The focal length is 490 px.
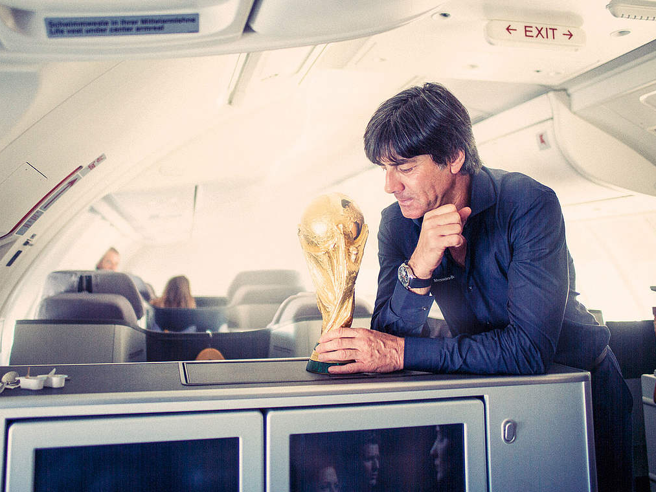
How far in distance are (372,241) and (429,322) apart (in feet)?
23.0

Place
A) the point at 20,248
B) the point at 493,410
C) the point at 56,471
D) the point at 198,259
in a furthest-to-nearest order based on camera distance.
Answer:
1. the point at 198,259
2. the point at 20,248
3. the point at 493,410
4. the point at 56,471

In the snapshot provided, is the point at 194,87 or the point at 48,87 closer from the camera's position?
the point at 48,87

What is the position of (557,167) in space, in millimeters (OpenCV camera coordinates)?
(1859, -635, 4197)

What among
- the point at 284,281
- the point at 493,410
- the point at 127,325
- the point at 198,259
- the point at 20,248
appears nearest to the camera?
the point at 493,410

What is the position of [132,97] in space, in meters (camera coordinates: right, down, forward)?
(-0.80, -0.61, 1.97)

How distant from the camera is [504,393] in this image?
1.08m

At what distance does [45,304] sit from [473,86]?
370cm

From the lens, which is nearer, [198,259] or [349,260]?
[349,260]

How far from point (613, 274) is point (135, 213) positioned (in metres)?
7.22

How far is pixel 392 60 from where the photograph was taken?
3.38 m

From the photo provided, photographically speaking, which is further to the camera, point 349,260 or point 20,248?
point 20,248

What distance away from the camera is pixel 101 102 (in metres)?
1.70

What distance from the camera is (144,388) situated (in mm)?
922

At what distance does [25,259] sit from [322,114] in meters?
3.22

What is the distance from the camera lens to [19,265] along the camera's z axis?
2.76 m

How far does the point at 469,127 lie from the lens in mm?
1354

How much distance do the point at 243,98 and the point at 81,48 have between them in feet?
8.30

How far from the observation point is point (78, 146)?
6.23 ft

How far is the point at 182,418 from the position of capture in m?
0.86

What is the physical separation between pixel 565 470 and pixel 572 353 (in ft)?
1.35

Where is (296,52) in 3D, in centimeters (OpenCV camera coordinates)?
(-17, -103, 264)

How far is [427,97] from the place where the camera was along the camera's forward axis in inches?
50.8
